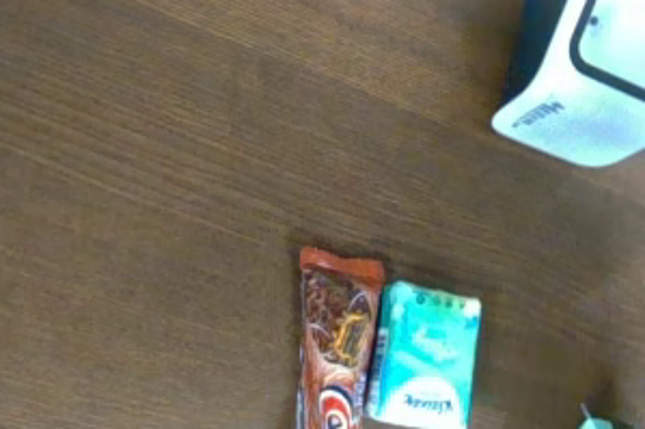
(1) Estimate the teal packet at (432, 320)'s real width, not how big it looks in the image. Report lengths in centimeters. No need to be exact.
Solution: 6 centimeters
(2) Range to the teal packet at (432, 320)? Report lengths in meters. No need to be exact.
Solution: 0.38 meters
